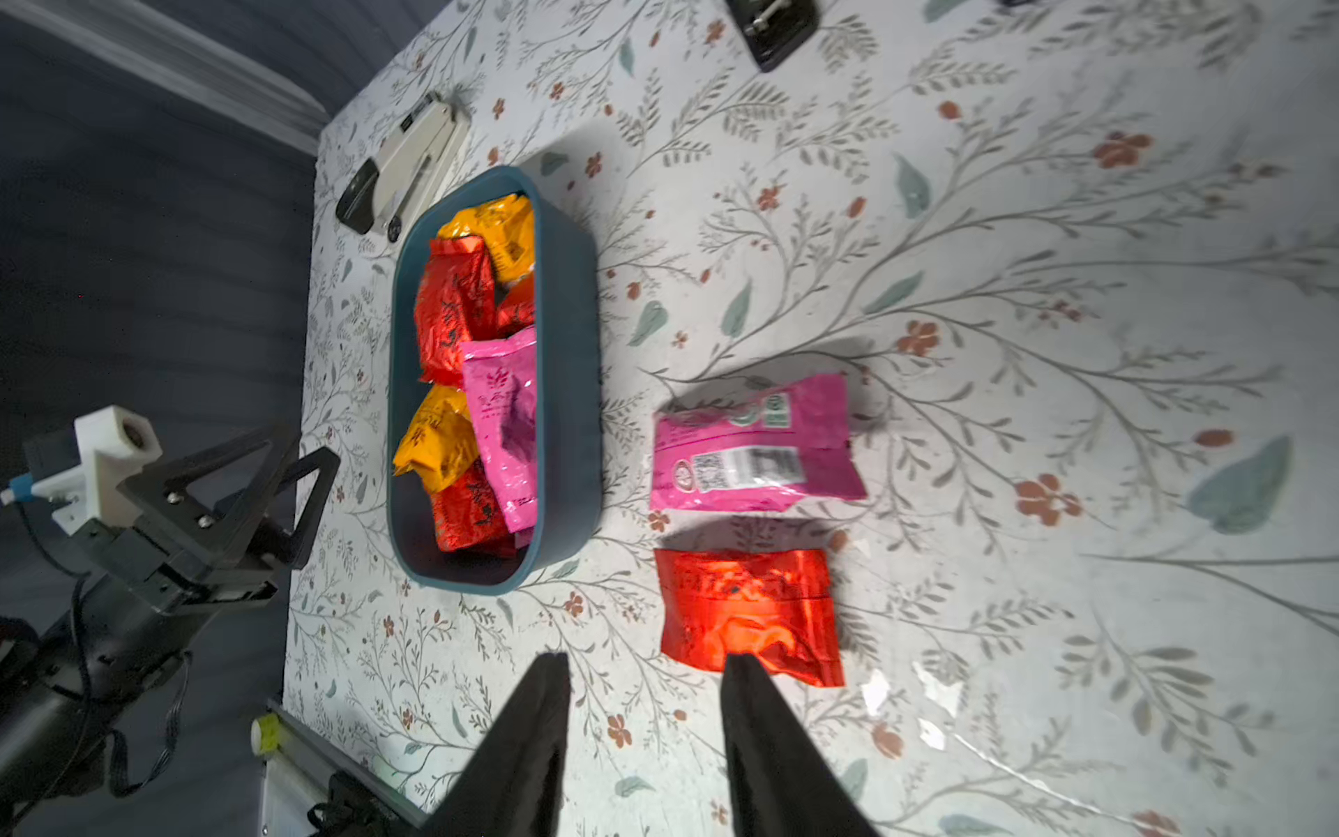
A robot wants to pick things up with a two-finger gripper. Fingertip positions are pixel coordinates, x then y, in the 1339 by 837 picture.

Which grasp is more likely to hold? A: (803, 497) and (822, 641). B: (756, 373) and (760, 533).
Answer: B

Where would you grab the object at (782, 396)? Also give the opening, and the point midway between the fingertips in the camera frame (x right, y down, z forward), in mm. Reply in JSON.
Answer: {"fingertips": [[729, 395], [752, 536]], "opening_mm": 65, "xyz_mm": [44, 24, 231]}

